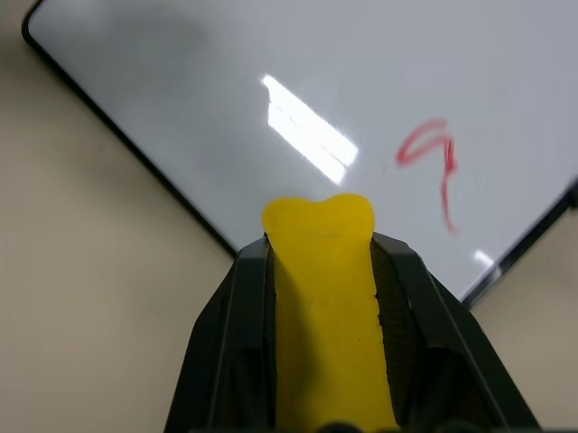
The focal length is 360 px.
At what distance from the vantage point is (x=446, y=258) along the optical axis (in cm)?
15.2

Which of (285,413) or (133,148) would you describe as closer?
(285,413)

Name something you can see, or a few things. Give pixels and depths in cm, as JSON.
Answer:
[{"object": "eraser", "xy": [326, 299], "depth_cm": 8.7}]

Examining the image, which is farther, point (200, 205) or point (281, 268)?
point (200, 205)

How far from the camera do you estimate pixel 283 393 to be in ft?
0.256

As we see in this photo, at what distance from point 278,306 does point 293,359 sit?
0.041 feet

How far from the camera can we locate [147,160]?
0.179 meters

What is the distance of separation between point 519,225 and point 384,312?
10.2 centimetres

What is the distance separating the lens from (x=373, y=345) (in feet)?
0.275

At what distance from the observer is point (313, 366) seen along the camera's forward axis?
0.267 feet

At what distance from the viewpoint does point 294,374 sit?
8.0 cm

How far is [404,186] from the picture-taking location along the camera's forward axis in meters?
0.159

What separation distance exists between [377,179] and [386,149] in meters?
0.015

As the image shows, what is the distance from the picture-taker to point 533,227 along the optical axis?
0.484 feet

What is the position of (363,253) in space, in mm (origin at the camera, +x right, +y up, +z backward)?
(21, -10, -93)

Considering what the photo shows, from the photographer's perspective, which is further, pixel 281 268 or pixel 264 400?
pixel 281 268

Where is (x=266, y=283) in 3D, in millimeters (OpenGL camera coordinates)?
(-4, -14, -76)

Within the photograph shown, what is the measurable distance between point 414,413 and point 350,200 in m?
0.054
